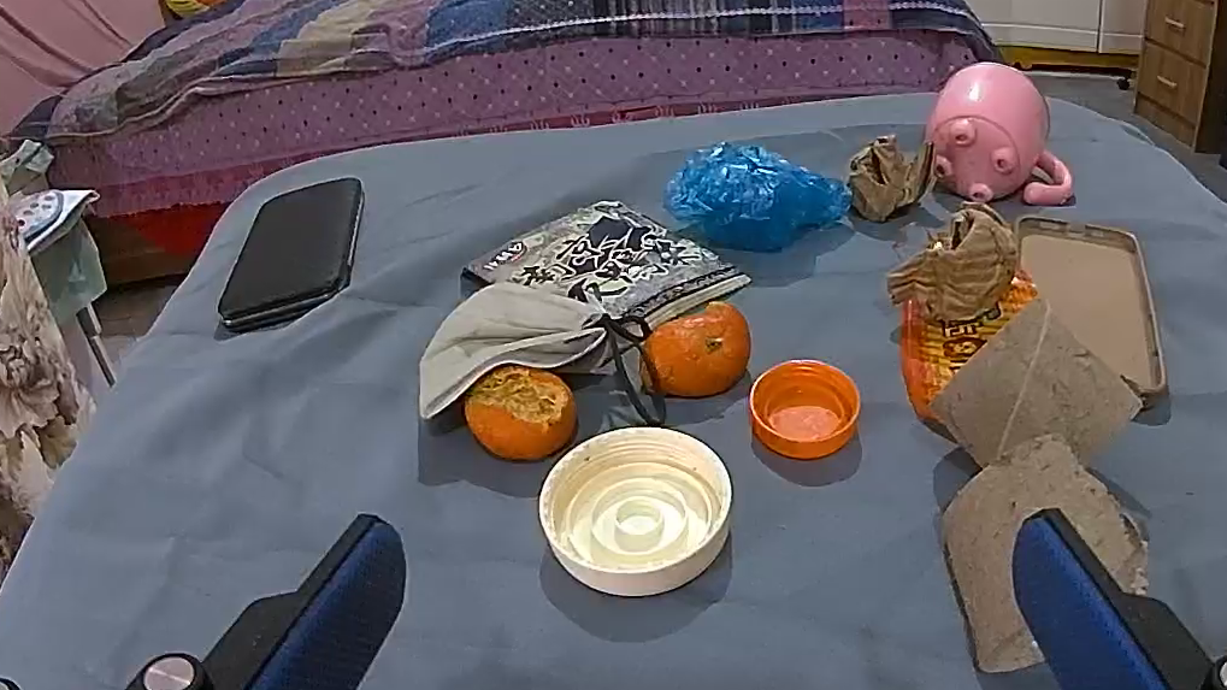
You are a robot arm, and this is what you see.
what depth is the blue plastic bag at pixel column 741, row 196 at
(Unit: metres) 0.379 metres.
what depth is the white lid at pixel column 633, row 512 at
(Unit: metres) 0.238 metres.
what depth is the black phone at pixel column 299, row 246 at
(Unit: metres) 0.406 metres.
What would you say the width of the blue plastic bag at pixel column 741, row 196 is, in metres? 0.054 metres.
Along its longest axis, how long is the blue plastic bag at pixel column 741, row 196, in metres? 0.077 metres.
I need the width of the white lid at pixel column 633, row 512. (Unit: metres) 0.061 metres.
